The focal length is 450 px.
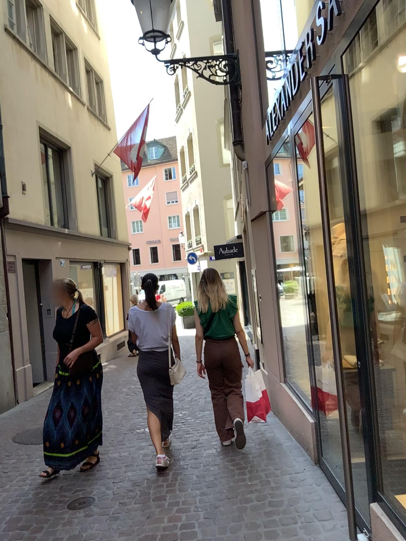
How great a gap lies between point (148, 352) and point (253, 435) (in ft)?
4.09

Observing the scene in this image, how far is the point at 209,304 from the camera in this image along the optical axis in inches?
160

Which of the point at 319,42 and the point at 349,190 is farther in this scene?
the point at 319,42

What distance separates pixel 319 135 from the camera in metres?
2.35

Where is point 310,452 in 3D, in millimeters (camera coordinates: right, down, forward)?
(798, 1368, 3377)

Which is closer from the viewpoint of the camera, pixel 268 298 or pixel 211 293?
pixel 211 293

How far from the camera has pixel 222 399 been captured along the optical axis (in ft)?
13.8

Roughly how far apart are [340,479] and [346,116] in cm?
236

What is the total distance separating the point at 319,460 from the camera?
3.28 metres

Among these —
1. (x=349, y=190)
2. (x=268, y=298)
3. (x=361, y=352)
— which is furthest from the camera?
(x=268, y=298)

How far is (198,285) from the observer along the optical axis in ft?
13.6

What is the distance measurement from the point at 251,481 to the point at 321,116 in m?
2.47

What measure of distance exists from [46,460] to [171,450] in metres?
1.06

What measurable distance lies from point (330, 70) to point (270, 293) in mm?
2612

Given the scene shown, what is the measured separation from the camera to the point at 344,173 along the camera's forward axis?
2.20 meters

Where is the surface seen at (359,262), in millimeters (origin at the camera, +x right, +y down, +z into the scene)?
(761, -34, 2215)

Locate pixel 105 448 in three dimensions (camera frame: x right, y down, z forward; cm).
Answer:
(-95, 174, 439)

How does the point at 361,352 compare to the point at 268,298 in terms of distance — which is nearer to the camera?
the point at 361,352

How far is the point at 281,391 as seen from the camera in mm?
4480

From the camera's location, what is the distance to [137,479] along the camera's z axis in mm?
3555

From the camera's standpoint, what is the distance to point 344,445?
231 centimetres

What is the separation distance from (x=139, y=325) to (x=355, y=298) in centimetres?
217

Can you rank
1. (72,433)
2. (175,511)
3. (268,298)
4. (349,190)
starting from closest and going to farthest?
(349,190), (175,511), (72,433), (268,298)
